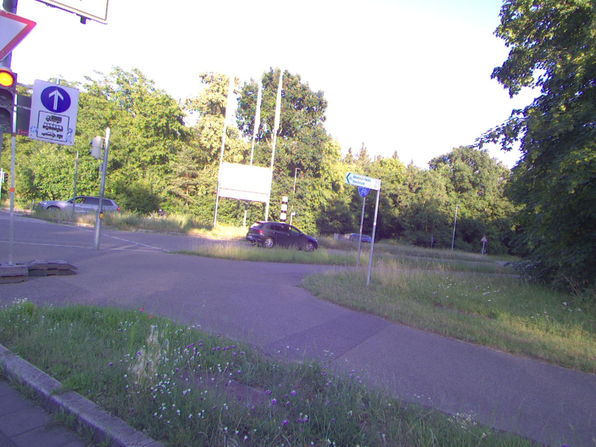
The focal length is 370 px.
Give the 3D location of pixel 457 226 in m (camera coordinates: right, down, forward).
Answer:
(30.94, 0.54, 70.23)

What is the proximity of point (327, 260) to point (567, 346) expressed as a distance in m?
9.95

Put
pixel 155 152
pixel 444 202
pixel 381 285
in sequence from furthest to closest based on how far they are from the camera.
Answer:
pixel 444 202 > pixel 155 152 > pixel 381 285

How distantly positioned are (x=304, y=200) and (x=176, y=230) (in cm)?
3001

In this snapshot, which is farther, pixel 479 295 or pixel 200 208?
pixel 200 208

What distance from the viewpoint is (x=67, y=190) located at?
128 ft

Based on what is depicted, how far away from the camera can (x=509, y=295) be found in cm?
941

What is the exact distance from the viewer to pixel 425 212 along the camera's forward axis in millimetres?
61820

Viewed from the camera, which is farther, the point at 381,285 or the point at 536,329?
the point at 381,285

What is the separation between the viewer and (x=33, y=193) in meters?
45.2

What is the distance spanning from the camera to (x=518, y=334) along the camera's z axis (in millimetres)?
5724

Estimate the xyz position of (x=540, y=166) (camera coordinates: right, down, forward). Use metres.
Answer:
(5.86, -1.33, 8.69)

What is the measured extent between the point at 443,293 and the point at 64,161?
42.5 metres

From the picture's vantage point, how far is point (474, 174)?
71801 millimetres

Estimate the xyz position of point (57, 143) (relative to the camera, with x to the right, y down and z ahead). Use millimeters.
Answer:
(-3834, -1227, 6058)

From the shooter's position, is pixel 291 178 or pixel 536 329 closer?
pixel 536 329

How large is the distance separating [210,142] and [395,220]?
4345cm

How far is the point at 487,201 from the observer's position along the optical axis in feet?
247

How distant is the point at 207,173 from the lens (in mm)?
46668

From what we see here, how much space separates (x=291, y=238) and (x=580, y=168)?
14013 millimetres

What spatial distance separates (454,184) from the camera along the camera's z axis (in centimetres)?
7531

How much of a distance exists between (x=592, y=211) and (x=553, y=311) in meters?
2.67

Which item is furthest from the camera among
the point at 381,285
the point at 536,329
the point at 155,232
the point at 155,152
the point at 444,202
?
the point at 444,202
